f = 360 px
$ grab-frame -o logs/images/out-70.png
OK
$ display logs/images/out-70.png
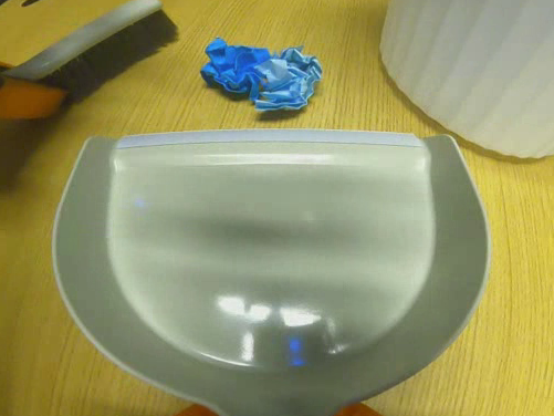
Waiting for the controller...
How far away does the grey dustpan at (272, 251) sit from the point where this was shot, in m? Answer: 0.163 m from the camera.
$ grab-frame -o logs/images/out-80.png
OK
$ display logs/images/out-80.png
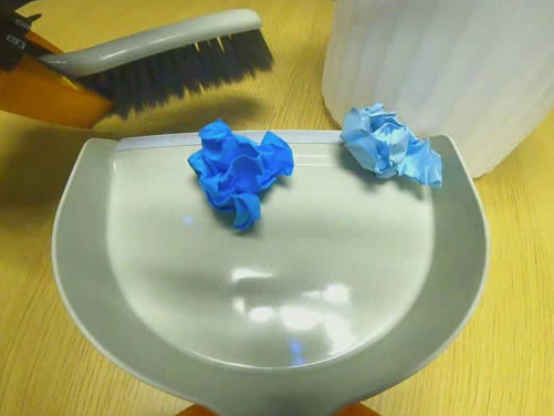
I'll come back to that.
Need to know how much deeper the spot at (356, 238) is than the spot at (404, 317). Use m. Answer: 0.023 m farther.
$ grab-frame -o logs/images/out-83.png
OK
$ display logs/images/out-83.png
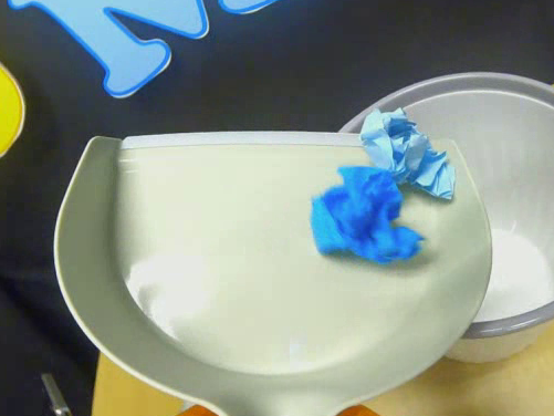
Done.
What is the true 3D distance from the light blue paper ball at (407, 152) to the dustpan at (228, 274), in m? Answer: Looks like 0.105 m.
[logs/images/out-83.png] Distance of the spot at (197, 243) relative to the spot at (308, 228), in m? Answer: Around 0.050 m.
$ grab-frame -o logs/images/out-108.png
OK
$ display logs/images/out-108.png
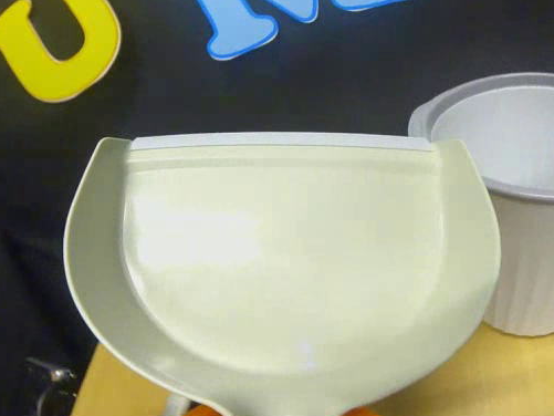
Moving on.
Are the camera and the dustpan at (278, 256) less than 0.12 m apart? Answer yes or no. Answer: No.
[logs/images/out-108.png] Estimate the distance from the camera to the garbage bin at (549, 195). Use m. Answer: About 0.183 m.
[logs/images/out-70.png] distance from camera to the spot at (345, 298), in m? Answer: Roughly 0.153 m from the viewpoint.
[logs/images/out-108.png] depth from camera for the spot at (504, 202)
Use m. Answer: 0.209 m.
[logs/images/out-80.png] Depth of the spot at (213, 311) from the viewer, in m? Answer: 0.150 m from the camera.
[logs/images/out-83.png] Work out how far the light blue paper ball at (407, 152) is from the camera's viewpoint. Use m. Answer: Roughly 0.166 m.
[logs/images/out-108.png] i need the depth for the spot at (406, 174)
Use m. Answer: About 0.170 m from the camera.
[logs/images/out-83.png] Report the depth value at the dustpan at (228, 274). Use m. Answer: The camera is 0.154 m from the dustpan at (228, 274).
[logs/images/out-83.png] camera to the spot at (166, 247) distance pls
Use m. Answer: Approximately 0.159 m.
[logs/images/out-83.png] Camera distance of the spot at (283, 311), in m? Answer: It's 0.147 m away.
